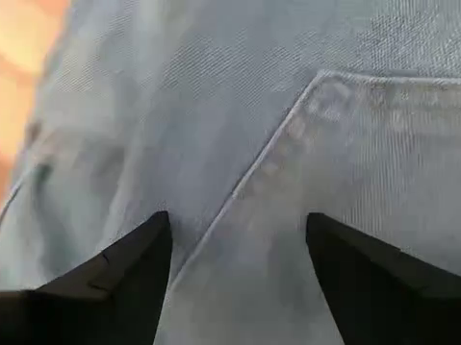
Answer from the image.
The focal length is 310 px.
Operator: What is the full left/right, up/down, forward/back move of the jaws toward the cloth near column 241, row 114? Use cm. Roughly is fine. Format: JSON Use signs: + is right and down and forward.
Robot: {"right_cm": 0, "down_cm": -4, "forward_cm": 2}
